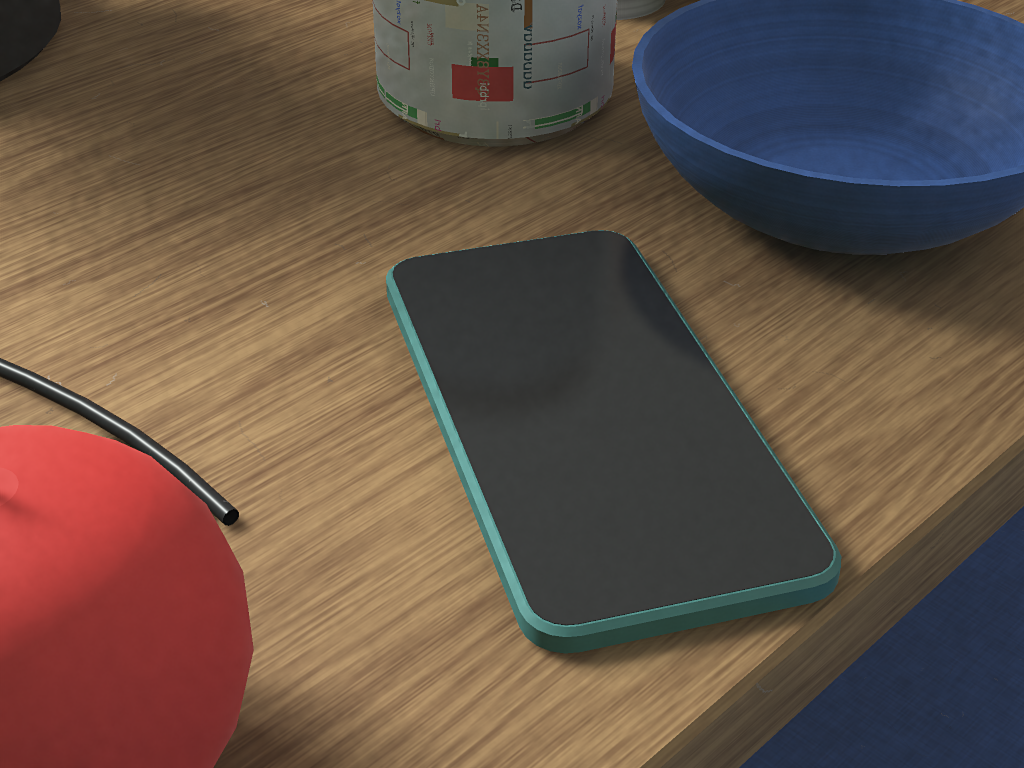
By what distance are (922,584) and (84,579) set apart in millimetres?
216

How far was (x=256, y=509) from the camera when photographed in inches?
14.41

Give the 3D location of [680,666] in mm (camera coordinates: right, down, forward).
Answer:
(36, 61, 326)

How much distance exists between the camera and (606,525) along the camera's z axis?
0.35 m

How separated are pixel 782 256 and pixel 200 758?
258 mm

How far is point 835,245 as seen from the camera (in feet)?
1.43

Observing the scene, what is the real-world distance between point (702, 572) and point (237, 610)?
0.367 ft

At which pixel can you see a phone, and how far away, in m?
(602,445), 0.373 m

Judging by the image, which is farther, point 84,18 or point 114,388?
point 84,18

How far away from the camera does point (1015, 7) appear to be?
609mm

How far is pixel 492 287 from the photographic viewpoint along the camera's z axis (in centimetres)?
42.9

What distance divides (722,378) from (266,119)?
21.3 cm

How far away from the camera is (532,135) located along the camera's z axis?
1.661 ft

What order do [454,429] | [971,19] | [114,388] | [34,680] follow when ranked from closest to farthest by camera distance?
[34,680]
[454,429]
[114,388]
[971,19]

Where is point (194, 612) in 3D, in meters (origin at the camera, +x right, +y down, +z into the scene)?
(-0.054, 0.039, 0.260)

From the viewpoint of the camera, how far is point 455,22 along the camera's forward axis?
482mm

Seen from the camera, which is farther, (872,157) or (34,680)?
(872,157)

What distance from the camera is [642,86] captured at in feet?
1.48
